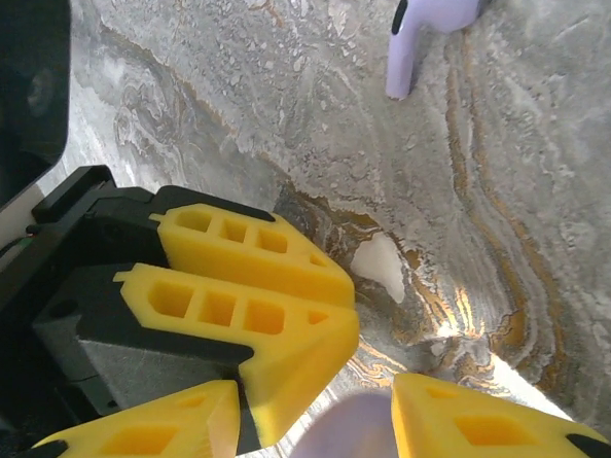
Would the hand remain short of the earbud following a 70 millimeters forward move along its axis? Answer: no
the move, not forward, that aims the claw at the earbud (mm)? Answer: 29 millimeters to the right / 80 millimeters up
